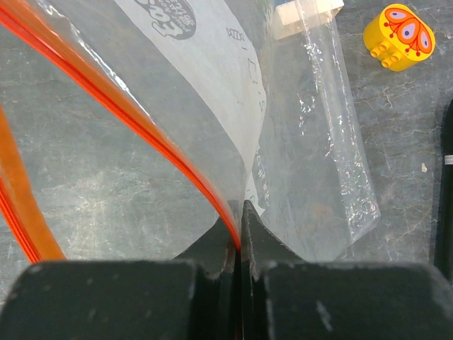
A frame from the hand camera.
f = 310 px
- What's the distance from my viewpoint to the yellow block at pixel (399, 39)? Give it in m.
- 0.291 m
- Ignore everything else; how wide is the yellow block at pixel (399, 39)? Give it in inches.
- 2.3 in
